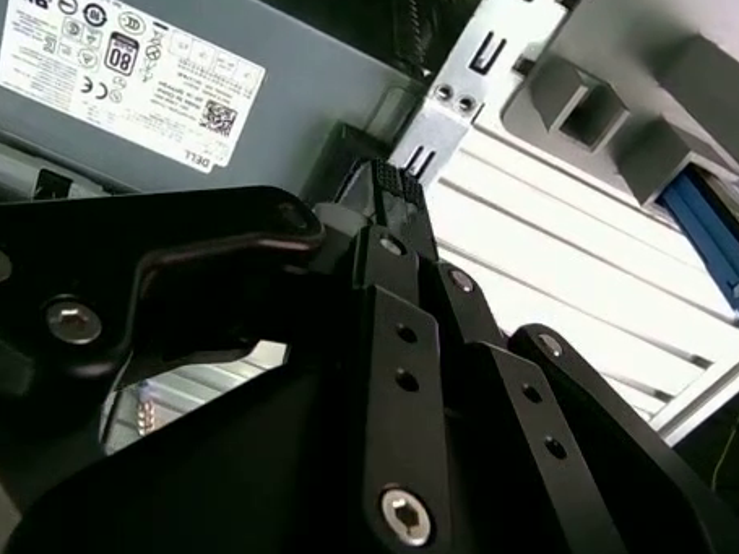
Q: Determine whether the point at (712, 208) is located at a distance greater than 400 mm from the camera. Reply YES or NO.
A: NO.
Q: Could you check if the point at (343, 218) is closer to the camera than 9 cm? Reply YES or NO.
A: NO.
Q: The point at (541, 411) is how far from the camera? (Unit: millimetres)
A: 93 mm.
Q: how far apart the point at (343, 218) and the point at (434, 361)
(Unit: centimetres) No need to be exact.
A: 5 cm.
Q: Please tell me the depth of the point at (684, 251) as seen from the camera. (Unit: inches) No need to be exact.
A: 16 in.
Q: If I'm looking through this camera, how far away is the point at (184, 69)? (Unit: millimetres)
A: 192 mm.
